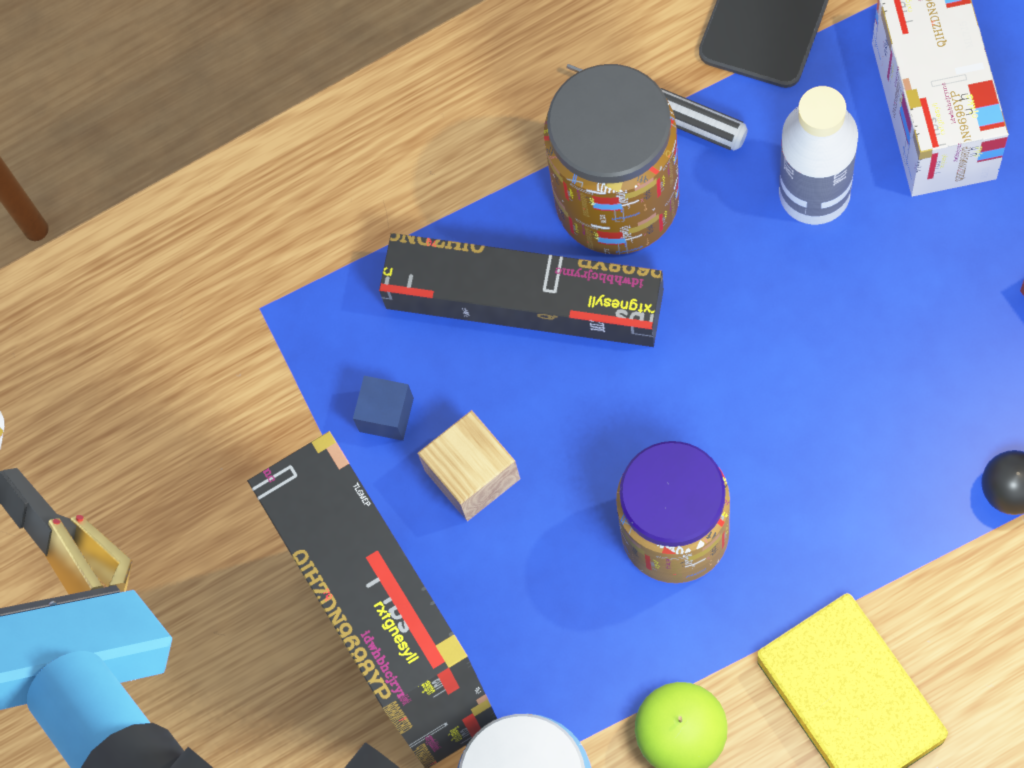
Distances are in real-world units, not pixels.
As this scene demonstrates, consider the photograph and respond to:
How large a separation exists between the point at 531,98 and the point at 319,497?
431 millimetres

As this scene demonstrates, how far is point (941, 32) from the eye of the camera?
1.668m

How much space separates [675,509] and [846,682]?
163 millimetres

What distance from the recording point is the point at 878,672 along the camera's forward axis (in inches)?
62.46

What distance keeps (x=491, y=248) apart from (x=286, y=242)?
0.156 metres

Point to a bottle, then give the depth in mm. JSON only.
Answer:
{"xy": [817, 157], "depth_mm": 1616}

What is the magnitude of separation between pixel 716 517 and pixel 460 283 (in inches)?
10.23

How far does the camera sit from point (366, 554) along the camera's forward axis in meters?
1.441

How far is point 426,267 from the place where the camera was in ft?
5.538

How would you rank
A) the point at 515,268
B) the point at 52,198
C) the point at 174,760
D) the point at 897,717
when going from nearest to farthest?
the point at 174,760, the point at 897,717, the point at 515,268, the point at 52,198

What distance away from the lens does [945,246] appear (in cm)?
170.4

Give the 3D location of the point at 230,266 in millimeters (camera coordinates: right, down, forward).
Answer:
(-199, -83, 1743)

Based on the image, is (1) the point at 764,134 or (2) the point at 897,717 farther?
(1) the point at 764,134

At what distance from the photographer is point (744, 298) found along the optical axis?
170.4 cm

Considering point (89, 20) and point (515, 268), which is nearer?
point (515, 268)

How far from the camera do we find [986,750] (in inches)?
62.80

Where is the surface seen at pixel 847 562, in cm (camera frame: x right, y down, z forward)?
(22.3, 11.9, 164.0)

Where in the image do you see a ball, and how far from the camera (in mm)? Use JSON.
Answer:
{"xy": [1005, 482], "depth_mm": 1607}

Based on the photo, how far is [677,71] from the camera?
5.780 feet
